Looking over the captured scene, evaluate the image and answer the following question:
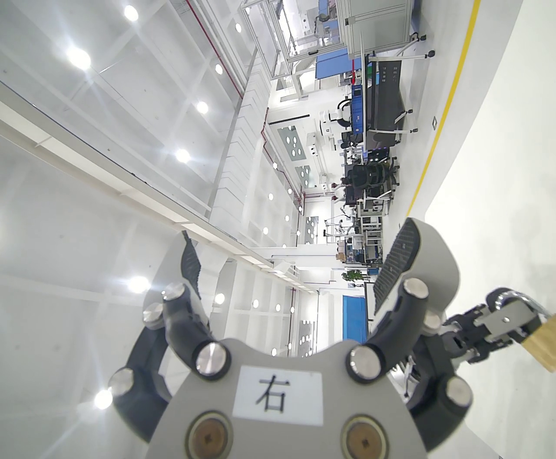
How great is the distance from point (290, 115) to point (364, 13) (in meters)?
4.940

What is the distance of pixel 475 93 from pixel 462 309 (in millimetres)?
1791

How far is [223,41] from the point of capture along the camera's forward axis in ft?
18.417

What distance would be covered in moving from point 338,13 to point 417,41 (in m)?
1.003

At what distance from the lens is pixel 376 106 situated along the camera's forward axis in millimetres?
2910

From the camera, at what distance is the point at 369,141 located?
412.8 cm

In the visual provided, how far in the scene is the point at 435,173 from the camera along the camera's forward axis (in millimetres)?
2405

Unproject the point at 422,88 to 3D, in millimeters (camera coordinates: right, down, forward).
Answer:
(1777, -1602, 2526)

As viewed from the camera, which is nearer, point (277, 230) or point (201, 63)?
point (201, 63)

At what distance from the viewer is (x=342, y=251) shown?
6307 mm

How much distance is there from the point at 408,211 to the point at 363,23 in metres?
2.947

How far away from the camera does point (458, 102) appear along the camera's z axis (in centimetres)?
170.7

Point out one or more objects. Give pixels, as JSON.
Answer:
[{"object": "padlock", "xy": [540, 337]}]

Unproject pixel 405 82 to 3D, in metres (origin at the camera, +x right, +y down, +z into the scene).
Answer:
(1.980, -2.126, 3.203)

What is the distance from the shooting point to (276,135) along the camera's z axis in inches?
294.25

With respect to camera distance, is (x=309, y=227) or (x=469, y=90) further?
(x=309, y=227)

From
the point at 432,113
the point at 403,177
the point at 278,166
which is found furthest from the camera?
the point at 278,166

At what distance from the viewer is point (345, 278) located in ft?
21.359
